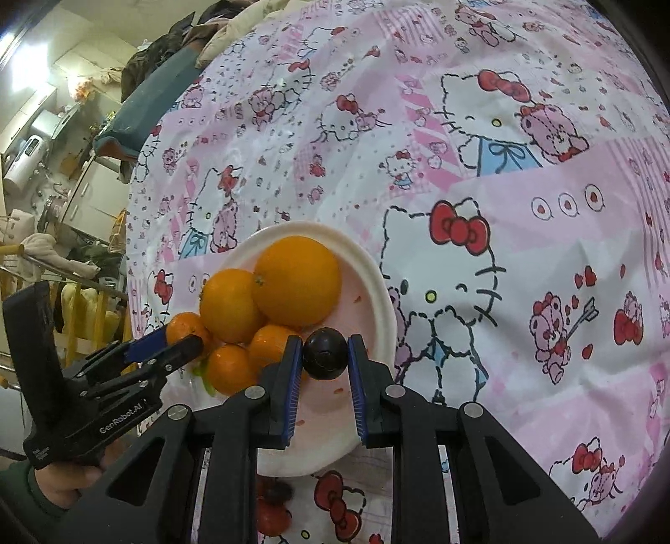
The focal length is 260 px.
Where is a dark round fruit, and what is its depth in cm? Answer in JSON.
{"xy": [325, 354], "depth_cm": 11.2}
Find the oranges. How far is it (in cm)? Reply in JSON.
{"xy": [295, 285], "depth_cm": 15.6}
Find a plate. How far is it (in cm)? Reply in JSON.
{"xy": [377, 272], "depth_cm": 15.3}
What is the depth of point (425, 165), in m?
0.168
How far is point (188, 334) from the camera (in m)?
0.187
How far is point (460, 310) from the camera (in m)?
0.128
